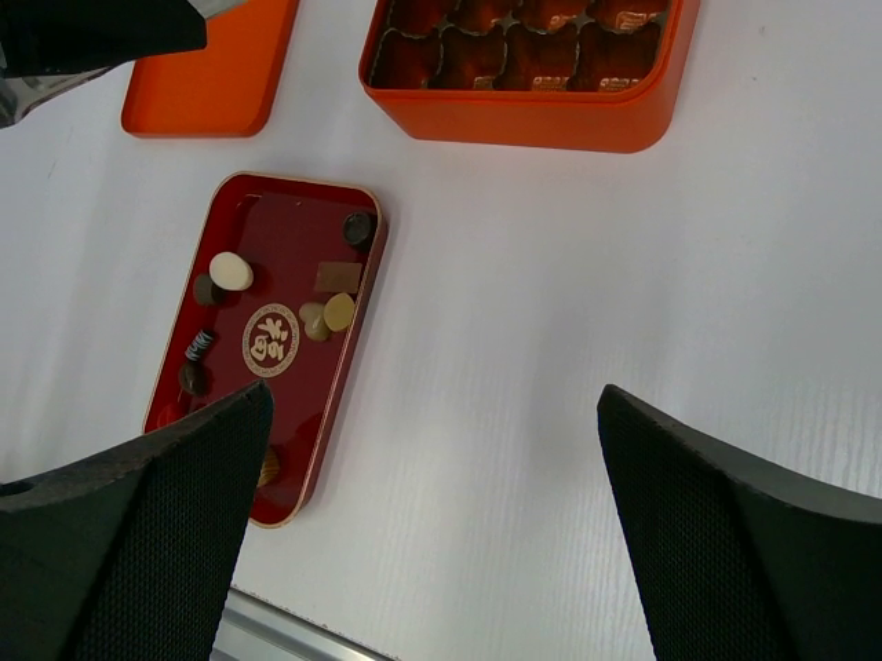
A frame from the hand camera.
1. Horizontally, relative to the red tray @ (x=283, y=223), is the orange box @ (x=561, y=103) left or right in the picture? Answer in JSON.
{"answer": "right"}
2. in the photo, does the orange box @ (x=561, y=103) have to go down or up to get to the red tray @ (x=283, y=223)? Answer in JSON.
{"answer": "down"}
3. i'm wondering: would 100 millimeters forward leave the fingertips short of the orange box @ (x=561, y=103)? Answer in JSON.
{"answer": true}
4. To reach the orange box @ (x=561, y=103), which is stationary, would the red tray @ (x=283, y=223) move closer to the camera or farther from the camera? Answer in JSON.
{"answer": "closer"}
